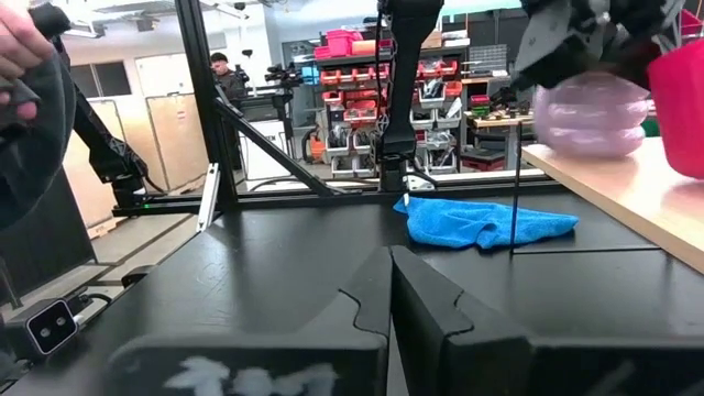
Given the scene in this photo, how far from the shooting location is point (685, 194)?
248 mm

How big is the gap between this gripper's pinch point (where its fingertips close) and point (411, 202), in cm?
56.7

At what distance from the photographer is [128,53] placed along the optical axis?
12.774ft

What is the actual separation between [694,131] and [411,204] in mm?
445

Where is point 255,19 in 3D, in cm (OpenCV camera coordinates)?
(-103.3, -188.7, 369.5)

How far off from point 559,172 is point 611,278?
179 millimetres

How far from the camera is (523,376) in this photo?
3.4cm

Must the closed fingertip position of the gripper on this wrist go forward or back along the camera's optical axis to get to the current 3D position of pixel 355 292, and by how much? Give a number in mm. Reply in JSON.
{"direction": "back", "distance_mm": 37}

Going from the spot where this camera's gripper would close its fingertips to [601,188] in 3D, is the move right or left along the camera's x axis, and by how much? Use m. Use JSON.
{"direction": "right", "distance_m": 0.182}

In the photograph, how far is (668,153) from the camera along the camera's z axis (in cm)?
26.1

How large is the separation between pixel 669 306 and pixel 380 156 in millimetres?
490

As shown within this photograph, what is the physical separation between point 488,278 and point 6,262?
2875 millimetres

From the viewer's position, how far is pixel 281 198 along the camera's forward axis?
2.501ft

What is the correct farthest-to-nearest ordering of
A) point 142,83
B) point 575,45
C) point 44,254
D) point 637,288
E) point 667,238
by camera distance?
point 142,83, point 44,254, point 637,288, point 575,45, point 667,238

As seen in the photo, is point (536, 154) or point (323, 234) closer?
point (536, 154)

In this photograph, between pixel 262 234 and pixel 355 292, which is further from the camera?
pixel 262 234

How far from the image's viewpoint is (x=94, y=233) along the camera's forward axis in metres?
3.044

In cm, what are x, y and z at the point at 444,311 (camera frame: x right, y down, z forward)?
(1.6, 2.0, 6.3)

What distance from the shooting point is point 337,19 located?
378.4cm

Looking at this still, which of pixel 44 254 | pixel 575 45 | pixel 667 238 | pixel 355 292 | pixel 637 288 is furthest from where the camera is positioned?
pixel 44 254

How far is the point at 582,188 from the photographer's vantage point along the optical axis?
0.950 feet

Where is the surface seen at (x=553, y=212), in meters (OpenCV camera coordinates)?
(0.346, 0.025, 0.606)

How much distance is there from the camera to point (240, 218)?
719 mm

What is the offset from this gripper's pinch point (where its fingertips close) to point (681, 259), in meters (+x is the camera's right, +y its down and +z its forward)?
(0.167, 0.014, 0.080)

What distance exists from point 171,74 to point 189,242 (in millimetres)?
3915

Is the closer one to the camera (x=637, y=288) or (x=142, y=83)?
(x=637, y=288)

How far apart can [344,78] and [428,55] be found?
1.896 feet
